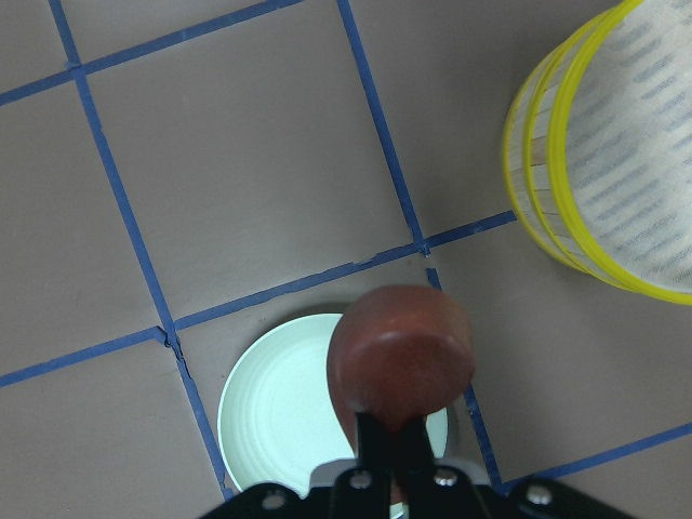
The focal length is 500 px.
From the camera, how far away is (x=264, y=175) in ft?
1.468

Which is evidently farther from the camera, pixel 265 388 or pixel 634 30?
pixel 265 388

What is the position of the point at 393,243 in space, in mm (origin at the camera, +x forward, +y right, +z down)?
(451, 40, -16)

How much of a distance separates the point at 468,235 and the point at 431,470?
13.76 inches

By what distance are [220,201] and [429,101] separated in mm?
206

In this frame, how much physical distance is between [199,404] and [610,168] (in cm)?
39.5

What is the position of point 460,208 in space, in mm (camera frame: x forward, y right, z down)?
(448, 99, -48)

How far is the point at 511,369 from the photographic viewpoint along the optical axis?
0.458 metres

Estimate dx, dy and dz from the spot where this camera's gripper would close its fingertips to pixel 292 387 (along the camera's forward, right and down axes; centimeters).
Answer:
(29.7, -6.4, 5.8)

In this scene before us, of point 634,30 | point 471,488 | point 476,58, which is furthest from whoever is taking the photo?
point 476,58

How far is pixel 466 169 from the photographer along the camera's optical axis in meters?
0.445

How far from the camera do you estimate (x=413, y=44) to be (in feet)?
1.437

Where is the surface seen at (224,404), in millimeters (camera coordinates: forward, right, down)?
(439, -109, 126)

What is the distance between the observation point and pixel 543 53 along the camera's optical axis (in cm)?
43.8

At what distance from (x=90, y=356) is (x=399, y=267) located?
0.967 feet

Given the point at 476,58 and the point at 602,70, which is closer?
the point at 602,70

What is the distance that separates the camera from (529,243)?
45.0 cm

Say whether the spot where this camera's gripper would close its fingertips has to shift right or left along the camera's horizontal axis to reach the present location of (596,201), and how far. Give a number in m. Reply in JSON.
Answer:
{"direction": "right", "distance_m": 0.165}

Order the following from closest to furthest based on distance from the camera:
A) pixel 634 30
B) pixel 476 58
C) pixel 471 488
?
pixel 471 488 → pixel 634 30 → pixel 476 58

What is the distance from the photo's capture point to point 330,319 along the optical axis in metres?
0.432

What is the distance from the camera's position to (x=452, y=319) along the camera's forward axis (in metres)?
0.159

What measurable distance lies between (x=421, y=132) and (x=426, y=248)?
103 mm

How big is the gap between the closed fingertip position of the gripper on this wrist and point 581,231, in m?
0.241

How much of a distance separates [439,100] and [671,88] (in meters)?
0.174

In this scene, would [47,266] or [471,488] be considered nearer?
[471,488]

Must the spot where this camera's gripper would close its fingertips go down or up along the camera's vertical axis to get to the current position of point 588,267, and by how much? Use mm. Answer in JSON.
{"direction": "up", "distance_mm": 53}

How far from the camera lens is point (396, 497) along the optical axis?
0.135 m
